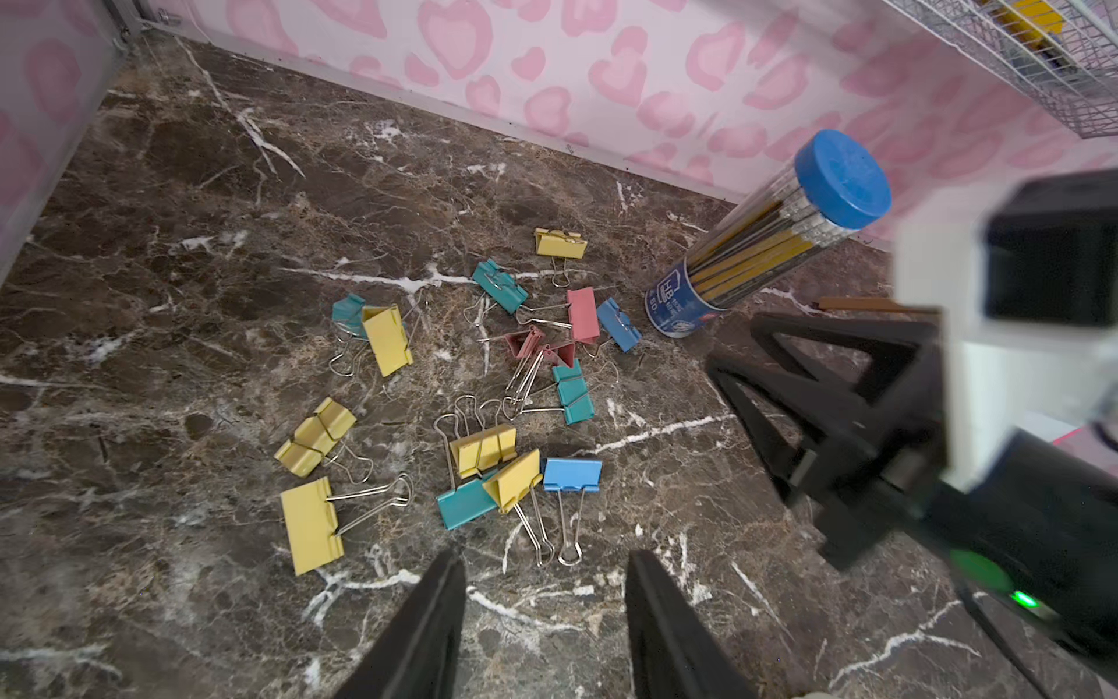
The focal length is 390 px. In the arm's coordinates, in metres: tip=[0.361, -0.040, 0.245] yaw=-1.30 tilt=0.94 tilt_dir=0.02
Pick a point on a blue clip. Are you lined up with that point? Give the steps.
Blue clip: at (571, 475)
Spot straight below the gripper: (448, 548)
Offset right in the picture ≈ 0.094 m
Offset up in the picture ≈ 0.052 m
Picture right, in the arm's axes = (cos(yaw), sin(yaw)) = (cos(-1.30), sin(-1.30)) = (0.267, -0.964)
Picture up, in the arm's axes = (-sin(yaw), cos(yaw)) = (0.964, 0.267)
Move = offset right × picture right + offset up × picture up = 0.094 × (0.267, -0.964) + 0.052 × (0.964, 0.267) = (0.075, -0.077) m
Goal = tip + move = (0.361, -0.040) + (0.075, -0.077) = (0.436, -0.117) m
Distance to move = √(0.075² + (-0.077)²) = 0.107 m
Lined up (within 0.02 m)? 0.107 ≥ 0.02, so no
